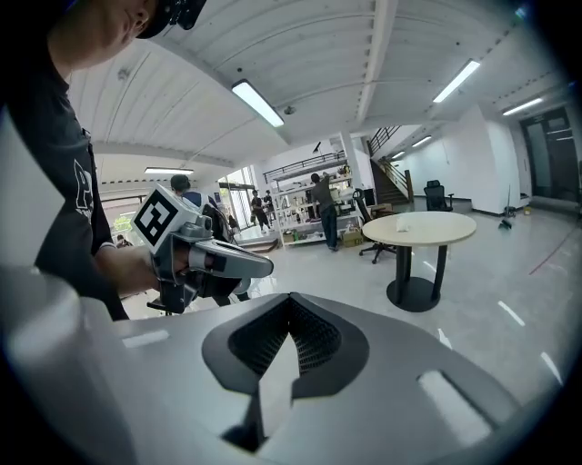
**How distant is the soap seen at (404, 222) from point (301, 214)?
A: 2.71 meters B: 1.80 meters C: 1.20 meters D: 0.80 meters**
A: 2.71 meters

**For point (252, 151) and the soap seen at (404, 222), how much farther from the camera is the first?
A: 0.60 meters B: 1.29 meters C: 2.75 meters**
C: 2.75 meters

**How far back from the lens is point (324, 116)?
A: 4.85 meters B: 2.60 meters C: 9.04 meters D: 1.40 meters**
B: 2.60 meters

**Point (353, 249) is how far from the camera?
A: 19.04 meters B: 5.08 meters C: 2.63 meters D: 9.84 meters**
C: 2.63 meters

